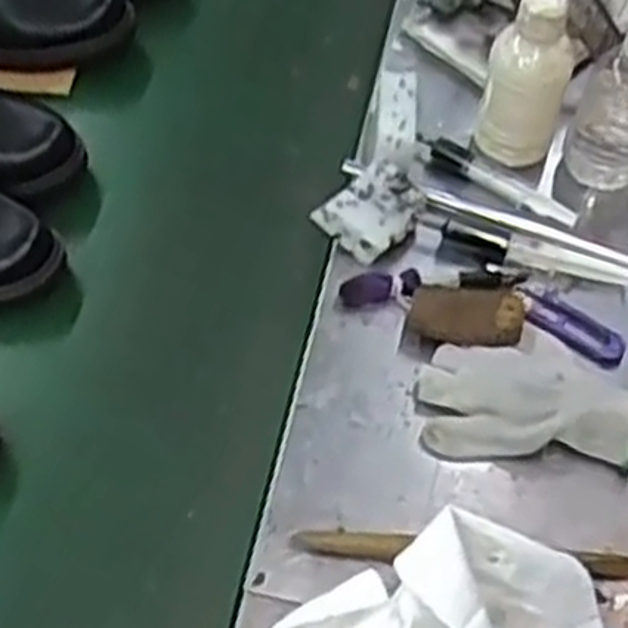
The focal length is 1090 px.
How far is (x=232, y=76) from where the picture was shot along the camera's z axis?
2.983 ft

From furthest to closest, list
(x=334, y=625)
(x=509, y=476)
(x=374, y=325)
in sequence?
1. (x=374, y=325)
2. (x=509, y=476)
3. (x=334, y=625)

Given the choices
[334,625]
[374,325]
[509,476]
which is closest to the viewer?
[334,625]

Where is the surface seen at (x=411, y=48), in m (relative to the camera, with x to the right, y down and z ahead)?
(0.078, -0.213, 0.880)

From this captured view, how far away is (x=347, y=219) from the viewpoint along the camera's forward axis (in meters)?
0.740

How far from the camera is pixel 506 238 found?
76.9 centimetres

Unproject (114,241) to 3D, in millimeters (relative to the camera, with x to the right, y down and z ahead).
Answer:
(-153, -55, 840)

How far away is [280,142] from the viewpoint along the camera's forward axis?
33.77 inches

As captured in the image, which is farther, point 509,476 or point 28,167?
point 28,167

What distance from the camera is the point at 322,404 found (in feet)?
2.286

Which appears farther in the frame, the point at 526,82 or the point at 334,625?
the point at 526,82

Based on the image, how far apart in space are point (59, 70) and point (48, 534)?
16.57 inches

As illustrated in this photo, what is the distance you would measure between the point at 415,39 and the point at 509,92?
0.461 ft

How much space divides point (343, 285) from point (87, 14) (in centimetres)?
35.1

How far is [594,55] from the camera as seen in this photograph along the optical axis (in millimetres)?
843

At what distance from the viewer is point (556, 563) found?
23.69 inches

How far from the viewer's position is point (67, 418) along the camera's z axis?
2.415ft

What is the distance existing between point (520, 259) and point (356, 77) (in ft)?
0.795

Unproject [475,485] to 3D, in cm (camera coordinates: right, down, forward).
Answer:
(10.0, 10.6, 66.9)

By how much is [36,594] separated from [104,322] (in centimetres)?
20.8

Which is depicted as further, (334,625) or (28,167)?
(28,167)

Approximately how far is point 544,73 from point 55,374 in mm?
399

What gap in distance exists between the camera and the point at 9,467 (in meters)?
0.717
